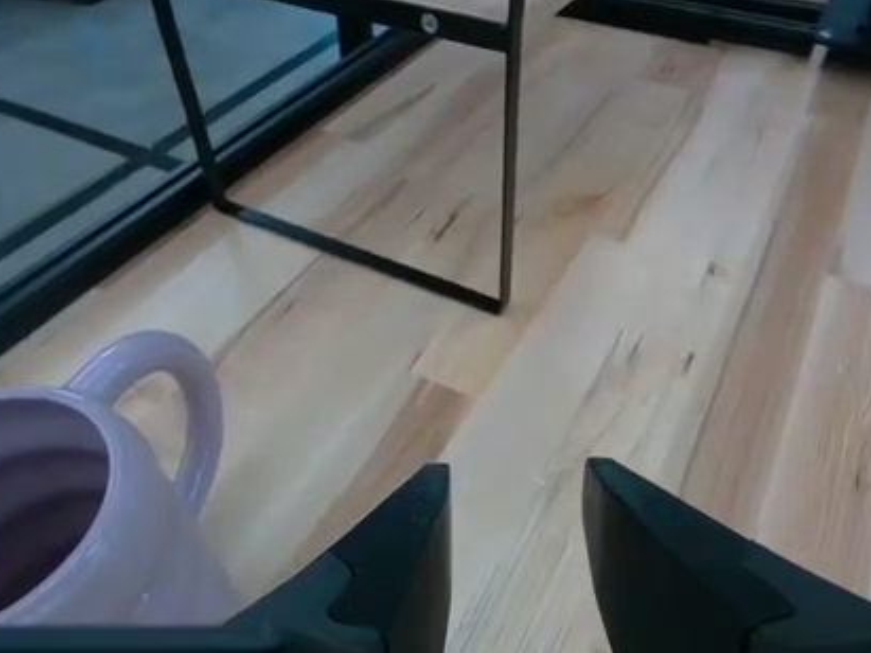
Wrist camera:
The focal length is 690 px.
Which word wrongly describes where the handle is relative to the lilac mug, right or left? Left
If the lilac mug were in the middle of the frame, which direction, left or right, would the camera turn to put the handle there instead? Right
